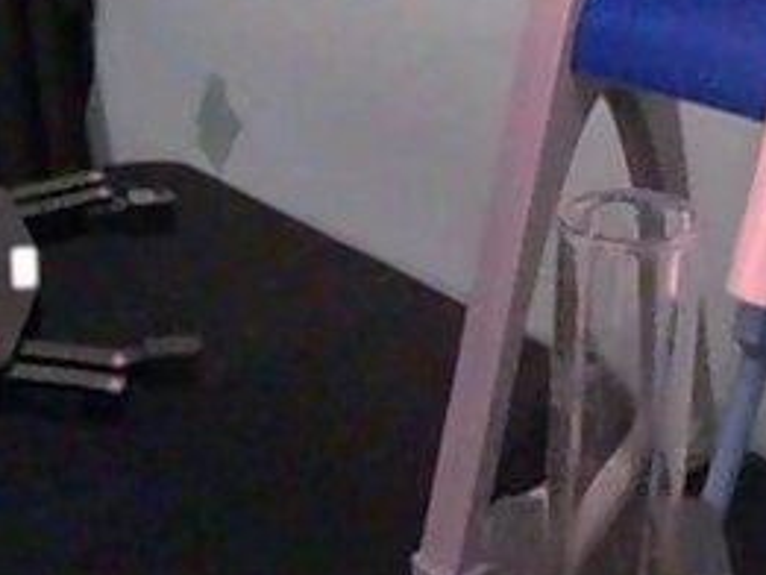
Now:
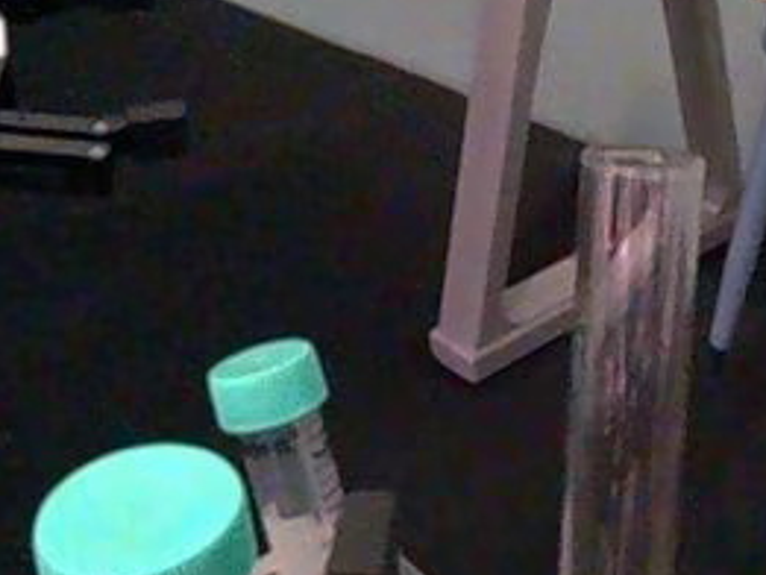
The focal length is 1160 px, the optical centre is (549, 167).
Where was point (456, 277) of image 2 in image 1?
[441, 502]
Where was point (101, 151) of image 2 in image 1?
[118, 383]
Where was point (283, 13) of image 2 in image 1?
[284, 204]
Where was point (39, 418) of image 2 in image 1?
out of view
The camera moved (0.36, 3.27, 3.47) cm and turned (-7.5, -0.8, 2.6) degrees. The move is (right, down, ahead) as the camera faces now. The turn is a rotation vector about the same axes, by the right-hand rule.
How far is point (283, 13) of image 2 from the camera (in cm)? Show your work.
Same point in image 1: (284, 204)
Lens distortion: small
With the camera's turn undone = (284, 204) rotated by (7.5, 0.8, -2.6) degrees = (299, 64)
Parallax in y = 64 − 13 = 51 px
Pixels from centre = 64 − 167 = -103 px
Depth = (focal length × move down − pixels from centre × move ahead) ÷ parallax = (1160 × 3.27 − (-103) × 3.47) ÷ 51 = (3793.2 − (-357.41)) ÷ 51 = 4150.61 ÷ 51 = 81.4 cm
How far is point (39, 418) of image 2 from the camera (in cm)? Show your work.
Same point in image 1: out of view, so can't triangulate
Depth ≈ 41.0 cm
